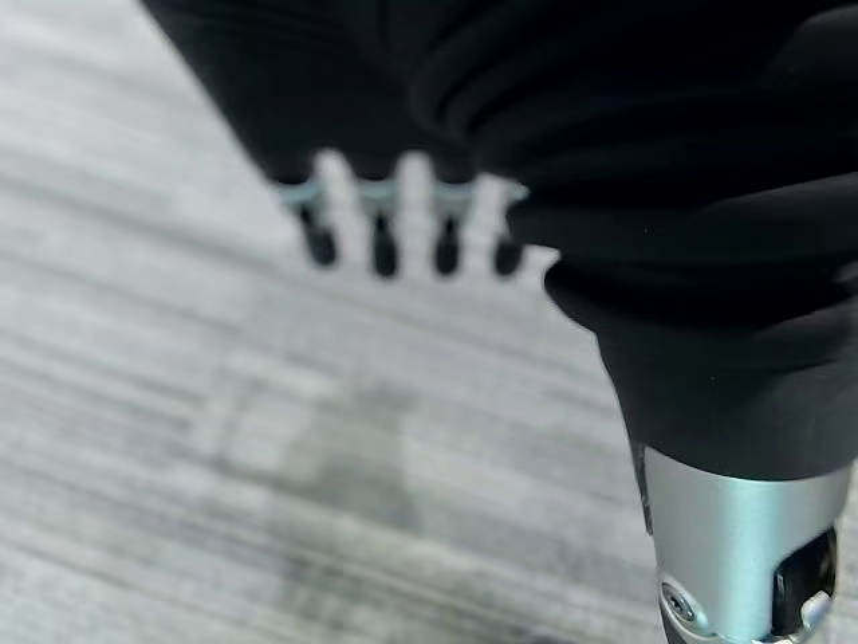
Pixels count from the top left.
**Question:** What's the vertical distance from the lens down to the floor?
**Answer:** 36.5 centimetres

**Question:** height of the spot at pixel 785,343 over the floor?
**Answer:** 30.8 centimetres

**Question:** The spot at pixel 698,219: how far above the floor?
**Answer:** 31.9 centimetres

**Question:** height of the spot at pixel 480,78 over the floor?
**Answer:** 31.9 centimetres

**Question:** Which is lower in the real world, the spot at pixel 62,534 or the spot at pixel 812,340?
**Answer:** the spot at pixel 62,534

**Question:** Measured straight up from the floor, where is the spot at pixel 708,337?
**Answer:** 30.5 centimetres

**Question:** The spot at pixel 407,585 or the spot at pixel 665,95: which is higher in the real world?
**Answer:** the spot at pixel 665,95

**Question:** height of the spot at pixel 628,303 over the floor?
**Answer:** 30.0 centimetres

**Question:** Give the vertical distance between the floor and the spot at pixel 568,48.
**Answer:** 32.8 centimetres

